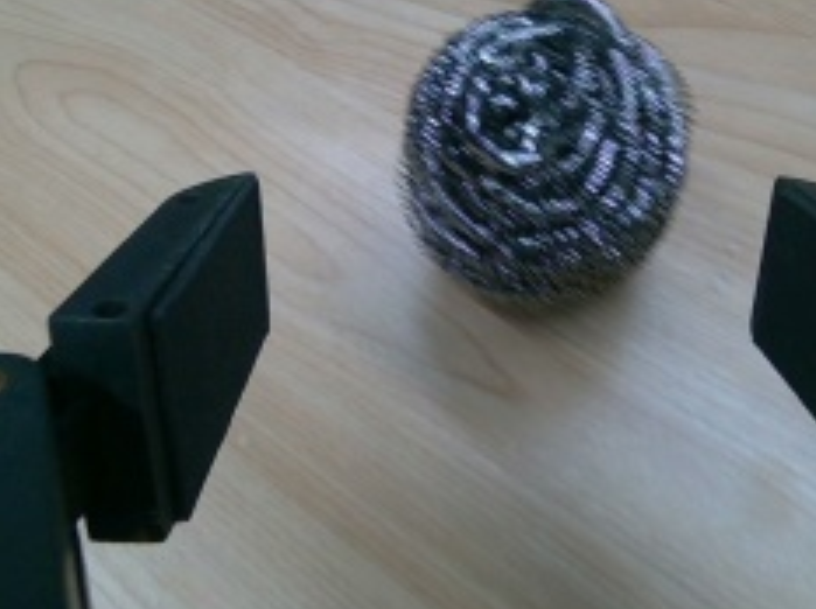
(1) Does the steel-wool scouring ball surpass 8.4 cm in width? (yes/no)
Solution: no
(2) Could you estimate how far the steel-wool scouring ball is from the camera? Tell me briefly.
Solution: From the viewpoint of this photo, the steel-wool scouring ball is 13.1 cm away.
